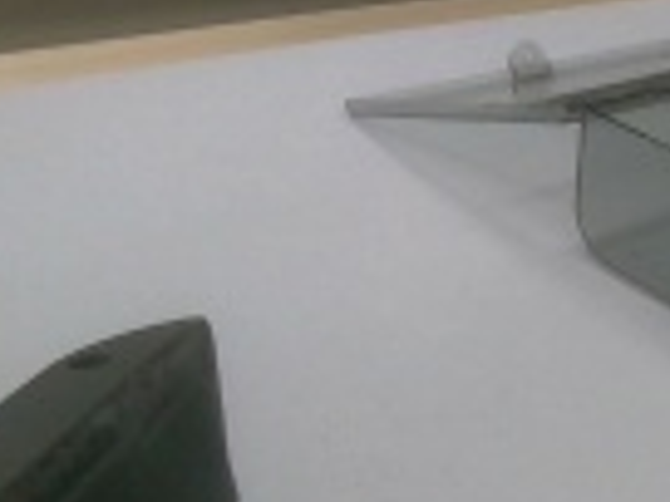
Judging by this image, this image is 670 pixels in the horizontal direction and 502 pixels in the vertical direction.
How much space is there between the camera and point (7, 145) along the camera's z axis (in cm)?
36.9

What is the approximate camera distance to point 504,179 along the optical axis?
34.9 centimetres

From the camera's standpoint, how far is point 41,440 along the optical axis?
0.070 meters

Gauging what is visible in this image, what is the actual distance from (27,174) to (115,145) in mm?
31

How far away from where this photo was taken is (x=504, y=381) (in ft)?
0.829

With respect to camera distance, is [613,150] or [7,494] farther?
[613,150]

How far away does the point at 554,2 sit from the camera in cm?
61.7

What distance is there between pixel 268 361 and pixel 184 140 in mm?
132

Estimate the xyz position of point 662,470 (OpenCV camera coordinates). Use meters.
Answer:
(0.070, 0.047, 0.221)

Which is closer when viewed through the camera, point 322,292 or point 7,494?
point 7,494

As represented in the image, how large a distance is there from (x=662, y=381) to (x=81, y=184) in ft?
0.605

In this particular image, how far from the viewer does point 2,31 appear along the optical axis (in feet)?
4.979

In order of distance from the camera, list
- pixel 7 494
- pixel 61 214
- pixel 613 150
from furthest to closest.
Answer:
pixel 61 214 > pixel 613 150 > pixel 7 494

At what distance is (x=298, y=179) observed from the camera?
34.9 centimetres

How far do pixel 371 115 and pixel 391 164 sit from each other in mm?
42

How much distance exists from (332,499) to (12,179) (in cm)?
17.3

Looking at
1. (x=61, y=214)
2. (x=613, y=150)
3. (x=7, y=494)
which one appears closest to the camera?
(x=7, y=494)

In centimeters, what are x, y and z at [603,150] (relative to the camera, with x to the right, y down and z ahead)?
(7.2, -2.8, 28.4)

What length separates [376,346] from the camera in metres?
0.267

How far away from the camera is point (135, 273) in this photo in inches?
11.78

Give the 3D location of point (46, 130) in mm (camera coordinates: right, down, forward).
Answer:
(-88, -38, 380)

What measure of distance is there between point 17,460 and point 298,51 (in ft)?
1.301
